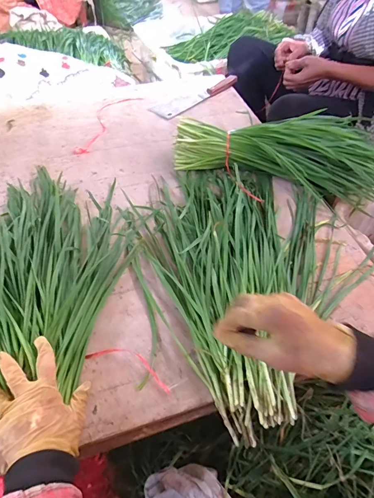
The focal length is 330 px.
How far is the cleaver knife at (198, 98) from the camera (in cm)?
95.9
